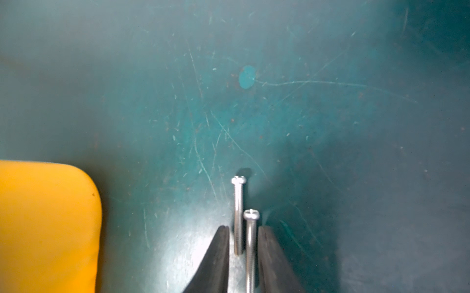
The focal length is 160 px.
- how much further does the gripper need to advance to be level with the screw seen at (239, 181)
In cm, please.
- 2 centimetres.
